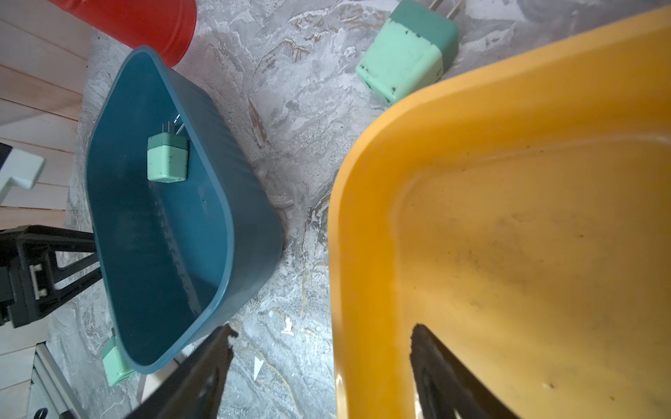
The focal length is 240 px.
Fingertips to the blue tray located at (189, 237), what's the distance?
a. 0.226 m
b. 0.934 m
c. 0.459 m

a.

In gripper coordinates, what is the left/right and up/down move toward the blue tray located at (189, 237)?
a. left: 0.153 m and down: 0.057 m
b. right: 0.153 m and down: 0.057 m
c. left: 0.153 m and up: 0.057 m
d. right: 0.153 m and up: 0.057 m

a.

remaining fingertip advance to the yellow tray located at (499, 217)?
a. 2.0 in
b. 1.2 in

a.

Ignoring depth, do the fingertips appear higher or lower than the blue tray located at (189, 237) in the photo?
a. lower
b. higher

a.

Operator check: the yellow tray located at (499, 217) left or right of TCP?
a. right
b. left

a.

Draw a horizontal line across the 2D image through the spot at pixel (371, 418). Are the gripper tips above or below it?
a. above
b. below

a.

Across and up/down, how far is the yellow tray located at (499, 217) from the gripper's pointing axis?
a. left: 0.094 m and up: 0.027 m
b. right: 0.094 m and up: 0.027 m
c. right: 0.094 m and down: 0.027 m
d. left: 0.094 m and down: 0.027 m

b.

